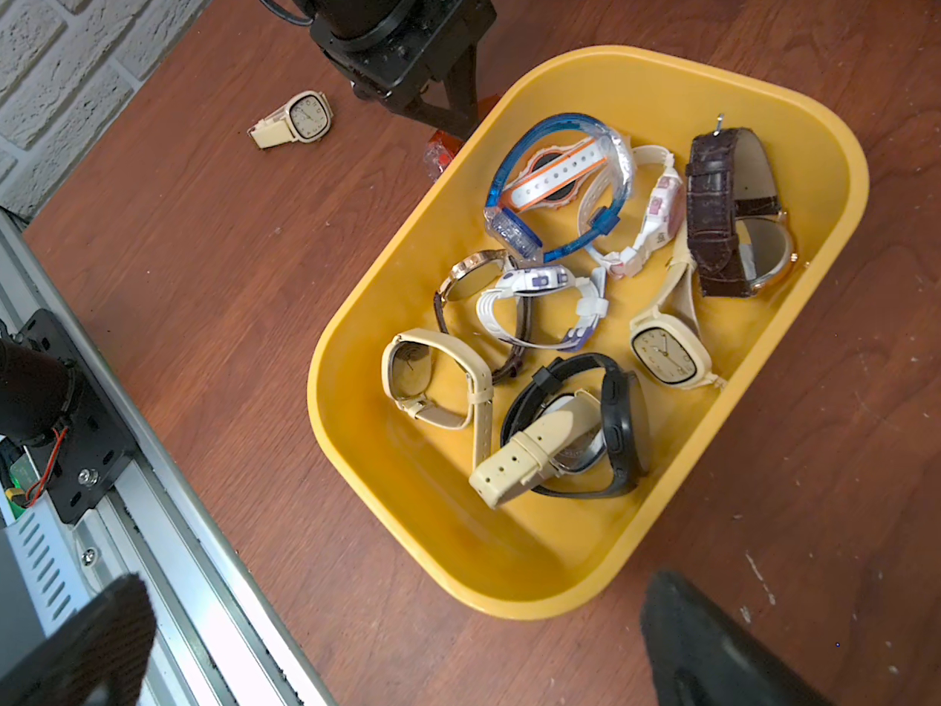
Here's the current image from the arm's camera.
Operator: If the beige watch at pixel (302, 120) and the brown leather watch at pixel (728, 169) swapped places, would the beige watch at pixel (302, 120) end up farther right in the picture?
Robot: yes
Operator: If the only one of the beige watch at pixel (302, 120) and the brown leather watch at pixel (728, 169) left unmoved is the one nearest the lens, is the beige watch at pixel (302, 120) left unmoved?
Robot: no
Operator: If the robot kept only the left half of the image, would the brown leather watch at pixel (728, 169) still be visible?
Robot: no
Operator: Does moving the beige watch at pixel (302, 120) to the image centre require increasing its x-coordinate?
Robot: yes
